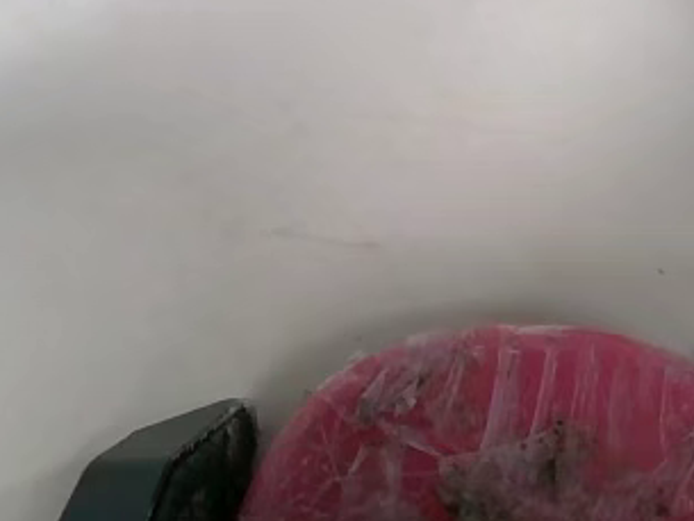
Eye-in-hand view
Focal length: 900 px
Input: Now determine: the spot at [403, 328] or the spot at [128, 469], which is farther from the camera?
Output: the spot at [403, 328]
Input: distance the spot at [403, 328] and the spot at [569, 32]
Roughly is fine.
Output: 5 centimetres
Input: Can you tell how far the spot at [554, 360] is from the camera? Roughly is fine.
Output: 8 centimetres
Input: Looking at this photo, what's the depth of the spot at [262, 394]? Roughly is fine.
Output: 10 centimetres
